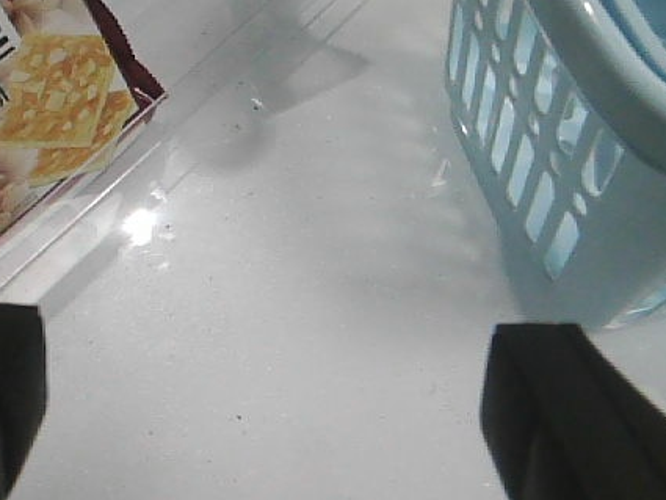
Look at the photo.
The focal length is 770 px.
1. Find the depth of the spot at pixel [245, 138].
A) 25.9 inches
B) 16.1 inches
B)
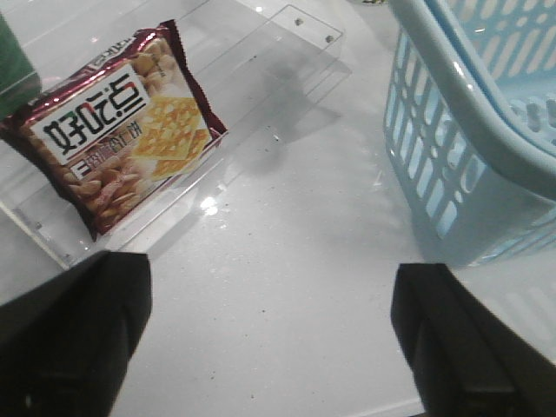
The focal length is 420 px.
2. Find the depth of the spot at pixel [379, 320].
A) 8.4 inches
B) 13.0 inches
B)
